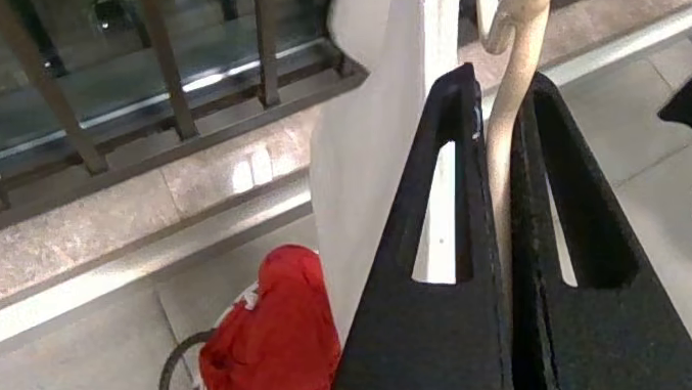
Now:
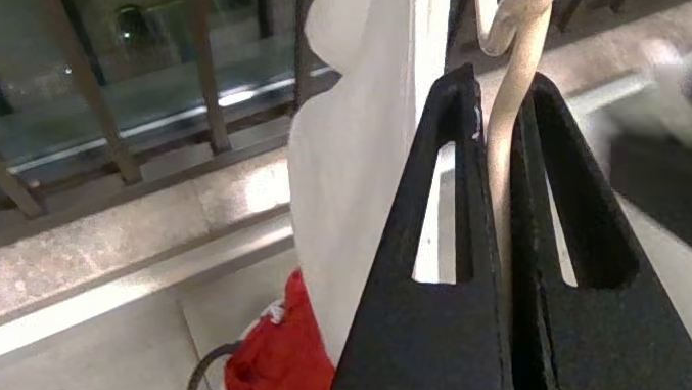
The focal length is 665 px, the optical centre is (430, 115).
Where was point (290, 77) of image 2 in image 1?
[255, 59]
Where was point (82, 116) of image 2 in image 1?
[41, 108]
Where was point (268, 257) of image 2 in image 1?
[244, 243]
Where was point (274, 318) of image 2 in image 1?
[248, 304]
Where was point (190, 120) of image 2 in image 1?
[155, 106]
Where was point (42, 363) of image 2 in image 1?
[18, 360]
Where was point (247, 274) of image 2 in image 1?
[222, 261]
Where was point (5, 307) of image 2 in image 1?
out of view
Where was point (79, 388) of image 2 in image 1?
[57, 383]
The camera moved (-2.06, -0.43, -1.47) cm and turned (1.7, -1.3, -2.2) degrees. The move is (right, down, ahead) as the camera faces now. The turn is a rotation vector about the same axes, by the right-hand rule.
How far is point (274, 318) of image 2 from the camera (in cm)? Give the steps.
In image 1: (248, 304)
Lens distortion: small
Without the rotation = (248, 304) rotated by (-1.7, 1.3, 2.2) degrees = (255, 317)
Disparity in x = 255 - 274 = -19 px
Pixels from centre = 255 - 430 = -175 px
Depth = (focal length * move right - pixels from centre * move ahead) / disparity = (665 * (-2.06) - (-175) * (-1.47)) / (-19) = (-1369.9 - 257.25) / (-19) = -1627.15 / (-19) = 85.6 cm
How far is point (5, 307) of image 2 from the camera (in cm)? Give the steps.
In image 1: out of view, so can't triangulate
Estimated depth: about 88.9 cm
